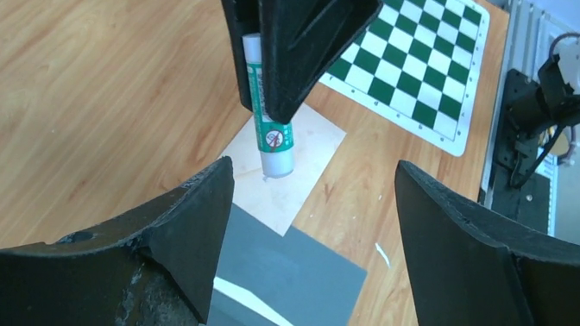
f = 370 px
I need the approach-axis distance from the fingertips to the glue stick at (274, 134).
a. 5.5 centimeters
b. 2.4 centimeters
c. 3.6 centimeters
c
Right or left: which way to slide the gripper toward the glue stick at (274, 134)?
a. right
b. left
b
